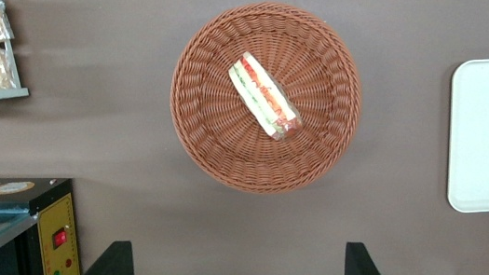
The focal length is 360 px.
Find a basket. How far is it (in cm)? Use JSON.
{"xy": [196, 132], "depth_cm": 59.2}
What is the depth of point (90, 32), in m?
0.597
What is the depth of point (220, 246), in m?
0.661
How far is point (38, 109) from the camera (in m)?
0.620
